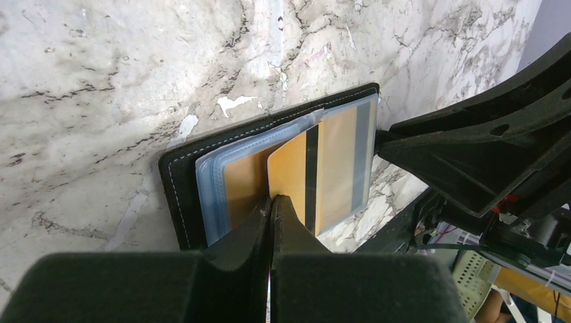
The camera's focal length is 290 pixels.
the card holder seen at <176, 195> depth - 4.7 in
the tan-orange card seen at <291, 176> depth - 6.3 in
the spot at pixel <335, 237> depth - 9.8 in
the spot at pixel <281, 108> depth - 6.0 in
